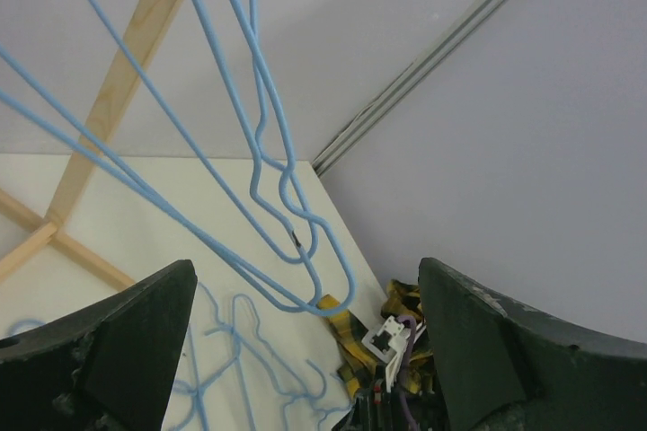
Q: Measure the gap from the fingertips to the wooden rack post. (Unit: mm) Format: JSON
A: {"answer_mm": 253}
